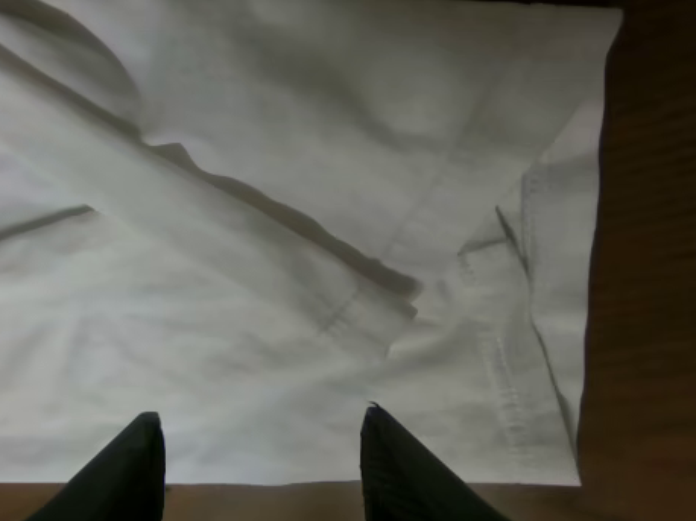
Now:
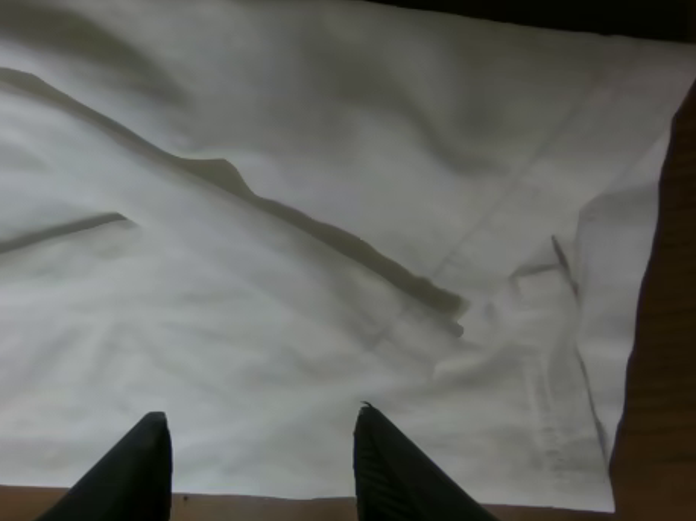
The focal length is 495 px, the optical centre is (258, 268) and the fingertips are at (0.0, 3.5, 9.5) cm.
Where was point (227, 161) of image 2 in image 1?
[182, 146]
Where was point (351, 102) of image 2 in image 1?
[287, 83]
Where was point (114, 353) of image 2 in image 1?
[86, 347]
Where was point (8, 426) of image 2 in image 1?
out of view
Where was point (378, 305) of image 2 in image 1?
[333, 285]
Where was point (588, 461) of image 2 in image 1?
[551, 435]
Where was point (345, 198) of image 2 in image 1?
[293, 179]
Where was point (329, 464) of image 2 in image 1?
[301, 449]
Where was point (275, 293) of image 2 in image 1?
[234, 279]
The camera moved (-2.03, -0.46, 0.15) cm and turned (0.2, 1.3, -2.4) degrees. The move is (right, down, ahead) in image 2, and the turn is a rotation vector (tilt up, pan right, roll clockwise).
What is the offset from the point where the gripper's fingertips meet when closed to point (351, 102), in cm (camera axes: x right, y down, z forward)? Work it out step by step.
Same point in image 1: (287, 83)
Lens distortion: small
With the camera's turn undone = (287, 83) rotated by (-0.2, -1.3, 2.4) degrees = (283, 86)
Parallax in x = 283 - 351 = -68 px
Pixels from centre = 283 - 258 = 25 px
Depth = (focal length * move right - pixels from centre * move ahead) / parallax = (495 * (-2.03) - 25 * 0.15) / (-68) = (-1004.85 - 3.75) / (-68) = -1008.6 / (-68) = 14.8 cm
Right of the camera = (x - centre x) * depth / focal length = (351 - 258) * 14.8 / 495 = 2.8 cm
Down from the camera = (y - centre y) * depth / focal length = (102 - 268) * 14.8 / 495 = -5.0 cm
Offset = (right, down, depth) - fingertips = (2.8, -5.0, 14.8) - (0.0, 3.5, 9.5) = (2.8, -8.5, 5.3) cm
Is that point where the fingertips would close? no
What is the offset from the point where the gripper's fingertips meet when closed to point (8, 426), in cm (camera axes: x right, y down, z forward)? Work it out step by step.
Same point in image 1: out of view, so can't triangulate
Depth by eye: about 24.3 cm
Right of the camera = (x - centre x) * depth / focal length = (8 - 258) * 24.3 / 495 = -12.3 cm
Down from the camera = (y - centre y) * depth / focal length = (426 - 268) * 24.3 / 495 = 7.8 cm
Offset = (right, down, depth) - fingertips = (-12.3, 7.8, 24.3) - (0.0, 3.5, 9.5) = (-12.3, 4.3, 14.8) cm
Is that point where the fingertips would close? no
